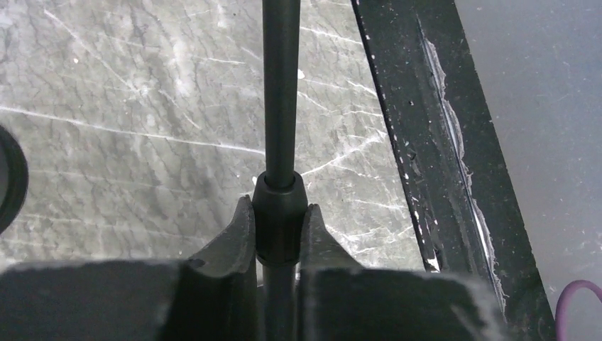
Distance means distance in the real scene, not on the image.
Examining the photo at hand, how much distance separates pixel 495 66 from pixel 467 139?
95 millimetres

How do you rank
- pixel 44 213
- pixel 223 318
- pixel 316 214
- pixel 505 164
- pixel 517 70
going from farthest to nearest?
1. pixel 517 70
2. pixel 505 164
3. pixel 44 213
4. pixel 316 214
5. pixel 223 318

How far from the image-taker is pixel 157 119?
0.819 ft

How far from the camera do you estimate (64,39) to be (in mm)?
242

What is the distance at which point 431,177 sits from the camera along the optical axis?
0.976 ft

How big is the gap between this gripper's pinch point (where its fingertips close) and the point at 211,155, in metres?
0.130

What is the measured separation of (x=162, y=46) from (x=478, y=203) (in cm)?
32.8

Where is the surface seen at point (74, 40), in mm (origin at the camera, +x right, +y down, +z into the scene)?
(-181, -106, 243)

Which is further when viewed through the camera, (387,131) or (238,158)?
(387,131)

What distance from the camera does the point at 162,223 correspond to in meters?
0.240

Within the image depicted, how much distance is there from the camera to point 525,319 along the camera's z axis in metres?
0.298

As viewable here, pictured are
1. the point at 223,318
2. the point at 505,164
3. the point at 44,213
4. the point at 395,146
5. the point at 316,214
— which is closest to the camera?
the point at 223,318

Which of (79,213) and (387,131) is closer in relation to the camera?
(79,213)

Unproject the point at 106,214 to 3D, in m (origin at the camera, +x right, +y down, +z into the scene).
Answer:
(-0.148, 0.032, 0.232)

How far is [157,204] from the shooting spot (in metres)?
0.242

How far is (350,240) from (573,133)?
0.964 feet

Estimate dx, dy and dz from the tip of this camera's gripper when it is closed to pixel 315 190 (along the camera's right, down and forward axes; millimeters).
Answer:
(20, -2, 123)

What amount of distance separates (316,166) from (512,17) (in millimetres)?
294

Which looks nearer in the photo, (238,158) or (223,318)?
(223,318)

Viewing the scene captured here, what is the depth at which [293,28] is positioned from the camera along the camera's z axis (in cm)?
9.2

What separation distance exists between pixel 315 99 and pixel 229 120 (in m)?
0.081

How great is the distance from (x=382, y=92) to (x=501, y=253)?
0.199m

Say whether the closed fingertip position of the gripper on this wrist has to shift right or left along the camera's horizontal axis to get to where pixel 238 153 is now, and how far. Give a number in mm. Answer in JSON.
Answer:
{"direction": "left", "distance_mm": 47}

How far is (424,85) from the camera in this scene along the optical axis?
12.19 inches

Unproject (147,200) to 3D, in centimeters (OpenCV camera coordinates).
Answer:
(-12.0, 2.2, 24.0)

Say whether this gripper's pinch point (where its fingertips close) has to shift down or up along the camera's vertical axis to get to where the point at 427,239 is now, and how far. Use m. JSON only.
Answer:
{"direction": "down", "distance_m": 0.045}

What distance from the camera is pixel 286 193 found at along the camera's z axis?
0.390 feet
